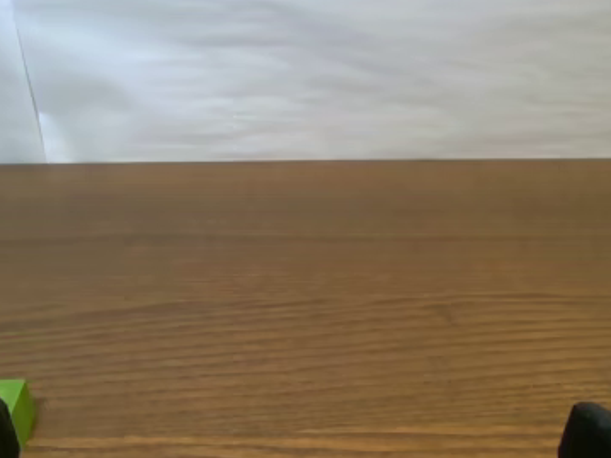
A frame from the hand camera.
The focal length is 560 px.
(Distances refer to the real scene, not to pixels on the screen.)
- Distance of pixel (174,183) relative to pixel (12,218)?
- 15.8 centimetres
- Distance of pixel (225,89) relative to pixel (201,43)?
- 5.1 centimetres
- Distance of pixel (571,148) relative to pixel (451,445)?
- 46.4 centimetres
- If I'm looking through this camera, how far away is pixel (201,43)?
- 56.6 centimetres
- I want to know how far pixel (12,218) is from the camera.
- 50.7 centimetres
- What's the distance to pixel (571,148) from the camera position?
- 65.0 centimetres
